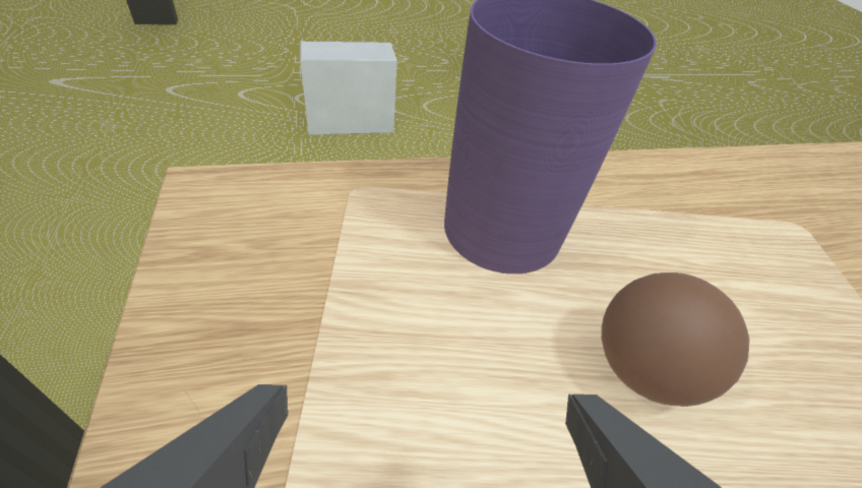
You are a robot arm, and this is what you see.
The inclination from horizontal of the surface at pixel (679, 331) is 37 degrees.
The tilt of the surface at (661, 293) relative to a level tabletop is 33 degrees.
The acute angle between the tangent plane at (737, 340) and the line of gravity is 52 degrees.
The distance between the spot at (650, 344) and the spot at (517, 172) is 10 centimeters.
